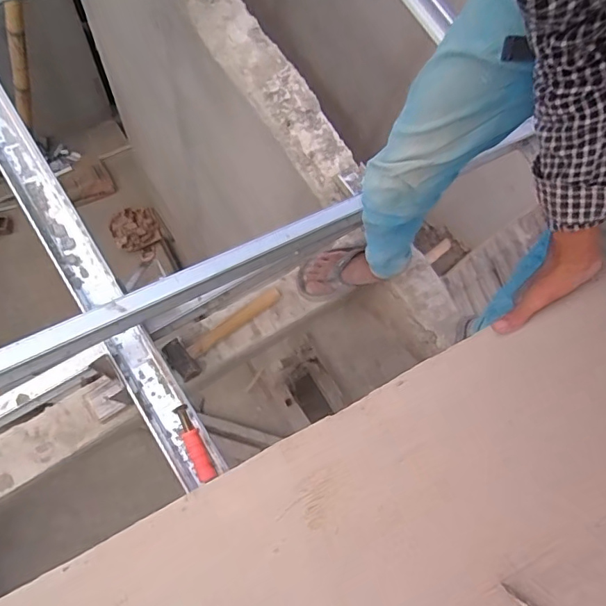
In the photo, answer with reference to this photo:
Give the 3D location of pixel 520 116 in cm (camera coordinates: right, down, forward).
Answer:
(26.1, -22.4, 58.5)

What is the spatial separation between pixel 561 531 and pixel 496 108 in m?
0.470

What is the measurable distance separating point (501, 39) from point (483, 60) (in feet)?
0.084

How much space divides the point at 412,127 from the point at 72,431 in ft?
2.827

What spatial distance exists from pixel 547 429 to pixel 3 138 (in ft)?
3.496

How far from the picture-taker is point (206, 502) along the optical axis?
50.3 cm

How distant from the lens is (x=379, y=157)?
26.93 inches

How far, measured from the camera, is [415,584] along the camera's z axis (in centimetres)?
30.8

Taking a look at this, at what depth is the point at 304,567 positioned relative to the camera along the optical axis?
0.363 meters

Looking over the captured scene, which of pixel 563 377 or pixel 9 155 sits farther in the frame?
pixel 9 155

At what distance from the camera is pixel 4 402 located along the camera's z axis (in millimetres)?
841

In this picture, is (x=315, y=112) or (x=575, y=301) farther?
(x=315, y=112)

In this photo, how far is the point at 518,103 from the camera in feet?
1.878

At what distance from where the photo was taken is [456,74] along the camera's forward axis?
0.562m

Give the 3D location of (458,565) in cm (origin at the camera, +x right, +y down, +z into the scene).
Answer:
(9.8, 16.5, 30.7)

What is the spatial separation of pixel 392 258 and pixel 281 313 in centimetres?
29.8

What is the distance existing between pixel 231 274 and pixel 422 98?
1.436 feet

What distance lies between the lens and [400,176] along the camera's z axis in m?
0.654

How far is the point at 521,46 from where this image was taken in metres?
0.512

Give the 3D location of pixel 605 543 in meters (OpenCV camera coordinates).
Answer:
(0.172, 0.137, 0.277)

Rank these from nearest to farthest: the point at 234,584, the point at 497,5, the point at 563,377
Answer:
1. the point at 234,584
2. the point at 563,377
3. the point at 497,5

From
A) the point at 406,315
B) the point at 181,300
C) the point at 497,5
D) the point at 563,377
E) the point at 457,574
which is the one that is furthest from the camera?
the point at 406,315

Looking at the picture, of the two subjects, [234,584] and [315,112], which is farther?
[315,112]
